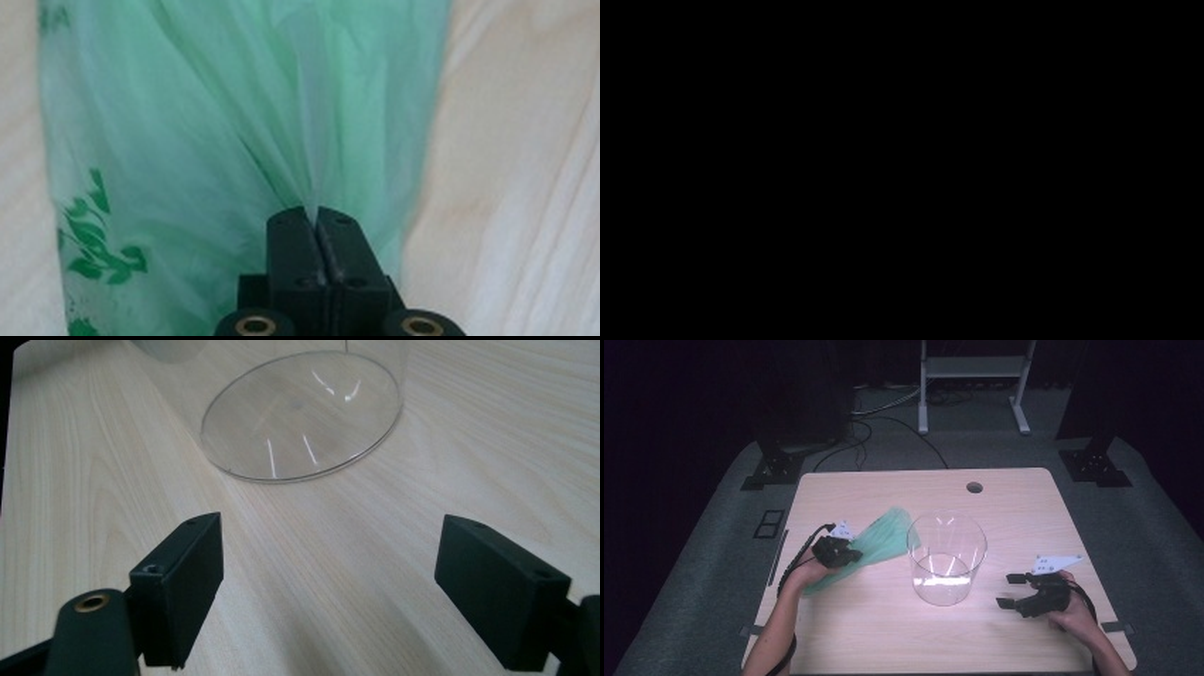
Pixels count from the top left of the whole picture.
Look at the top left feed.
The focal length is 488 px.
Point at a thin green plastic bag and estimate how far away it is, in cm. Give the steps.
Pixel: (238, 112)
Edges: (49, 172), (419, 172)
Apparent span = 419 - 49 = 370 px
Actual span ~ 9.2 cm
Depth = focal length * actual span / apparent span = 488 * 9.2 / 370 = 12.1 cm
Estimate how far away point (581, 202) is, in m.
0.126
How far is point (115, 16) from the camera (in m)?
0.148
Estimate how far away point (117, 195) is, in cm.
12.1
